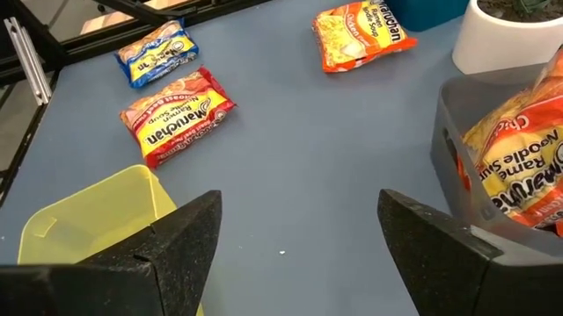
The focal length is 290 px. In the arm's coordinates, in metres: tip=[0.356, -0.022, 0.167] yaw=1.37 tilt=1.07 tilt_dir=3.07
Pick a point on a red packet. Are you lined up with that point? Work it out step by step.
Red packet: pixel (176, 117)
Spot straight below the gripper: (340, 307)
Offset right in the picture ≈ -0.168 m
Offset up in the picture ≈ 0.209 m
Picture right, in the arm's axes = (cos(yaw), sin(yaw)) = (cos(1.37), sin(1.37)) = (0.199, 0.980)
Picture up, in the arm's axes = (-sin(yaw), cos(yaw)) = (-0.980, 0.199)
Move = offset right * picture right + offset up * picture up = -0.168 * (0.199, 0.980) + 0.209 * (-0.980, 0.199) = (-0.238, -0.123) m
New position = tip + move = (0.356, -0.022) + (-0.238, -0.123) = (0.118, -0.145) m
Distance to move = sqrt((-0.238)^2 + (-0.123)^2) = 0.268 m
Lined up (within 0.02 m)? 0.268 >= 0.02, so no
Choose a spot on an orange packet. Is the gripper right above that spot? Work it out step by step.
Orange packet: pixel (363, 35)
Spot straight below the gripper: (340, 307)
Offset right in the picture ≈ 0.077 m
Offset up in the picture ≈ 0.318 m
Picture right, in the arm's axes = (cos(yaw), sin(yaw)) = (cos(1.37), sin(1.37)) = (0.199, 0.980)
Picture up, in the arm's axes = (-sin(yaw), cos(yaw)) = (-0.980, 0.199)
Move = offset right * picture right + offset up * picture up = 0.077 * (0.199, 0.980) + 0.318 * (-0.980, 0.199) = (-0.296, 0.139) m
New position = tip + move = (0.356, -0.022) + (-0.296, 0.139) = (0.060, 0.117) m
Distance to move = sqrt((-0.296)^2 + 0.139^2) = 0.327 m
Lined up (within 0.02 m)? 0.327 >= 0.02, so no
